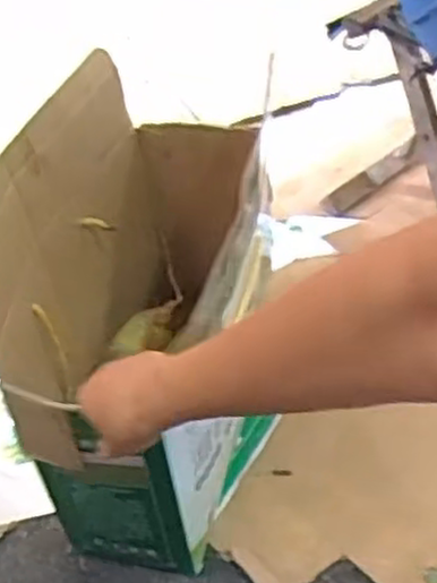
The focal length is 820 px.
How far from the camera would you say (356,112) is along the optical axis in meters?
1.343

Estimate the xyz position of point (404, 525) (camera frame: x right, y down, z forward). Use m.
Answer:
(0.186, 0.234, 0.803)

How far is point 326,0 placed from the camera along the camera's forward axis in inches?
69.22

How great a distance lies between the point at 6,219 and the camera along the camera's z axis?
26.92 inches

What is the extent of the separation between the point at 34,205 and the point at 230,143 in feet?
0.673

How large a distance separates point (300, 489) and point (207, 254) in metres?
0.281

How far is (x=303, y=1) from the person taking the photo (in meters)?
1.763

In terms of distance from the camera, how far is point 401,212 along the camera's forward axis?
115.3 centimetres

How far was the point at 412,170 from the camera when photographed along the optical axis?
3.807 ft

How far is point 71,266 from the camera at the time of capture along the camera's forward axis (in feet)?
2.615

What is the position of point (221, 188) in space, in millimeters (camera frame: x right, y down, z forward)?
(2, -100, 826)

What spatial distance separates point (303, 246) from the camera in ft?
3.583

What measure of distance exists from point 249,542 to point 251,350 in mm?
441

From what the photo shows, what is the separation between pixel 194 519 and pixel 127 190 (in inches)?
13.50

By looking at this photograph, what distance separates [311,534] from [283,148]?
692mm

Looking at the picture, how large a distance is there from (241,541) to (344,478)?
0.437 feet

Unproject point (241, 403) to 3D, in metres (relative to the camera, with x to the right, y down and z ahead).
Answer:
(0.013, 0.062, 0.443)

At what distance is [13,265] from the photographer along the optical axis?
0.698 m
